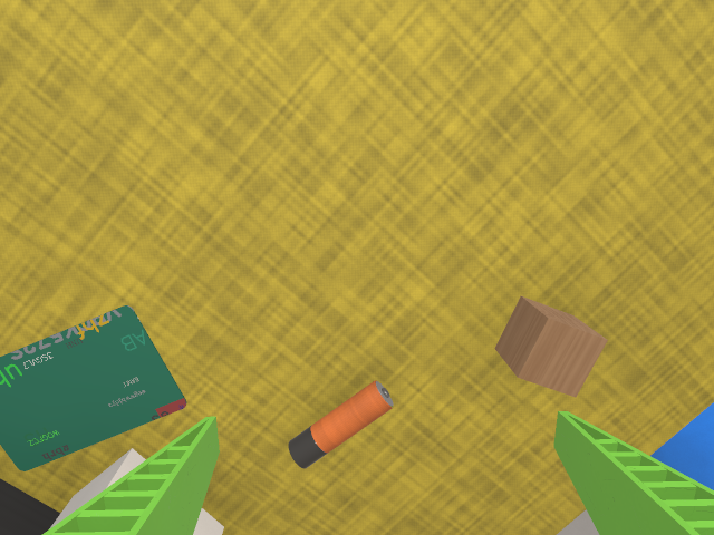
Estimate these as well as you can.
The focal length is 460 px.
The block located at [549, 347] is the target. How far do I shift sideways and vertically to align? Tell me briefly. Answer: About 2.7 inches right and 0.0 inches up.
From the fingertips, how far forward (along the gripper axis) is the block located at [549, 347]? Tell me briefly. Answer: Something like 2.1 inches.
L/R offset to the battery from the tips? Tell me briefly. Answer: Should be 0.6 inches left.
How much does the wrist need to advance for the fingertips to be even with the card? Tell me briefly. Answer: Around 2.9 inches to go.
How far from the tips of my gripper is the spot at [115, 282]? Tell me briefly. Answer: About 5.3 inches.
